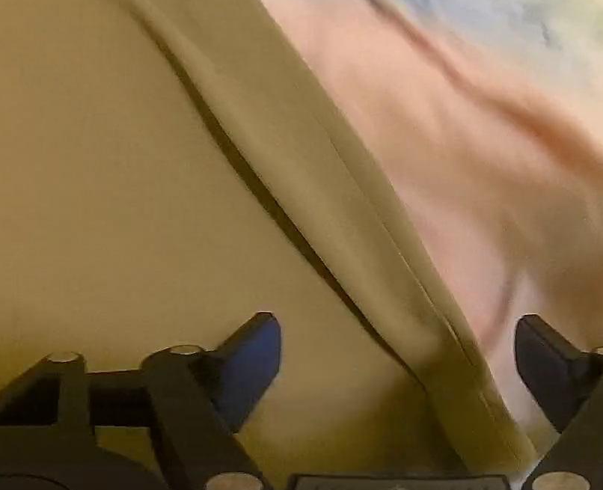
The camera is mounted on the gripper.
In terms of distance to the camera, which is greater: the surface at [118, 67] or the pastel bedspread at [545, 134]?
The pastel bedspread at [545, 134], it's more distant.
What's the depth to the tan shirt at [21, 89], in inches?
The camera is 7.7 inches from the tan shirt at [21, 89].
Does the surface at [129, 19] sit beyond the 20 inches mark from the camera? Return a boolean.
false
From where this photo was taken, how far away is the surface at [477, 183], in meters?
0.239 meters from the camera.
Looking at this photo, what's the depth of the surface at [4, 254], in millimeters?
About 163 millimeters.
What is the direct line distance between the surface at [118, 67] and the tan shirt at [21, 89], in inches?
Roughly 1.7 inches.
